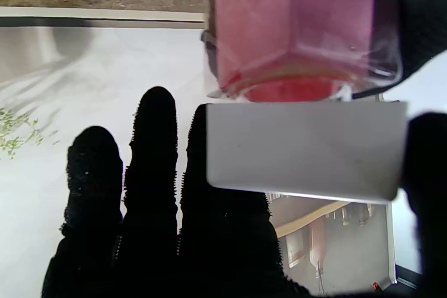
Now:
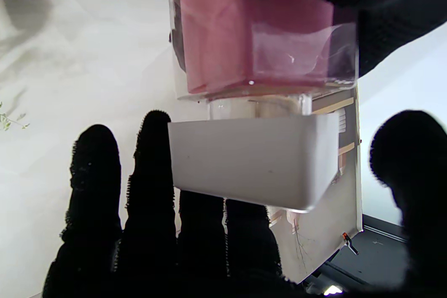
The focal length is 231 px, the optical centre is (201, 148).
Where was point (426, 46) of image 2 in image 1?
out of view
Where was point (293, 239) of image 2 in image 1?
[316, 285]
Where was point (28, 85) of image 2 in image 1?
[63, 104]
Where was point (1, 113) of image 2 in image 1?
[36, 129]
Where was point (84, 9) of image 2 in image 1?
[122, 40]
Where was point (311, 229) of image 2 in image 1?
[337, 277]
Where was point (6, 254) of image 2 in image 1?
[19, 268]
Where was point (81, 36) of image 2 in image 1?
[116, 63]
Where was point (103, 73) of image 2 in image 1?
[133, 98]
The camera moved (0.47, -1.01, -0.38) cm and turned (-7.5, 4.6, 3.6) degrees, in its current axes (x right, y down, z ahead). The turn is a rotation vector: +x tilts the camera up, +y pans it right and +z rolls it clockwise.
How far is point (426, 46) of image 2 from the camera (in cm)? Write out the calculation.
Same point in image 1: out of view, so can't triangulate
Estimated depth ≈ 145.1 cm
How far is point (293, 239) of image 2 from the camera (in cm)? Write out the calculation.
Same point in image 1: (316, 285)
Lens distortion: small
Corrected for the turn = (316, 285) rotated by (7.5, -4.6, -3.6) degrees = (294, 237)
Disparity in y = 237 - 239 = -2 px, too small to triangulate
Estimated depth ≈ 93.4 cm
